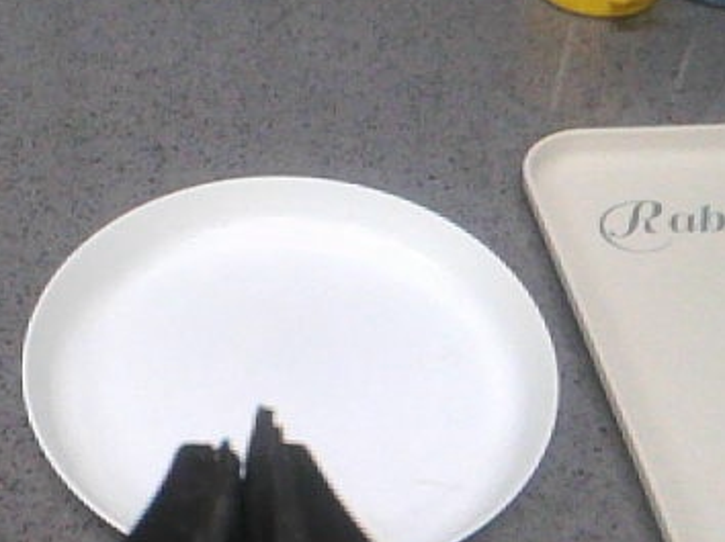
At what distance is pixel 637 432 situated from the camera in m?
0.359

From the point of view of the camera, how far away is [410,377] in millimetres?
373

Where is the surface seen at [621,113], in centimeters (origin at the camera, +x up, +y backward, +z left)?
(7.6, -50.5, -12.4)

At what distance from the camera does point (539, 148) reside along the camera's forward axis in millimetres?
458

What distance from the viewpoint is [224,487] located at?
0.107 meters

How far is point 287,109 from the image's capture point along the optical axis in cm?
49.3

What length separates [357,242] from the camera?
415 millimetres

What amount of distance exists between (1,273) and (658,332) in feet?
0.845

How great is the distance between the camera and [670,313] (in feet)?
1.323

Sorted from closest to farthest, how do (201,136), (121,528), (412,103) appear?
(121,528) < (201,136) < (412,103)

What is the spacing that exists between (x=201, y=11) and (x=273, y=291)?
0.748ft

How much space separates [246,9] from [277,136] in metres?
0.122

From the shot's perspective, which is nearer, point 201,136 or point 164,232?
point 164,232

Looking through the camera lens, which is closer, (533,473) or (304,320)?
(533,473)

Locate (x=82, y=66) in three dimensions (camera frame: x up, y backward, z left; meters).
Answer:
(0.106, -0.508, 0.144)

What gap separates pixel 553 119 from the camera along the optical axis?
0.499 meters

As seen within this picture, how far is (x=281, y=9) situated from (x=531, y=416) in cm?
30.9

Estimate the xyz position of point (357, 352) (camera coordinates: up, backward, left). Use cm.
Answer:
(-3.1, -38.0, 0.2)

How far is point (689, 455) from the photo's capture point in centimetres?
35.4

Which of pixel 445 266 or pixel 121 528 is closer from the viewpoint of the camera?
pixel 121 528

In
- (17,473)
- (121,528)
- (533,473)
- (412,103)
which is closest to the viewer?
(121,528)

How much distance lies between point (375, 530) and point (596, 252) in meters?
0.165

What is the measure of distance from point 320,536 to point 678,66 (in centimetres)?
49.3
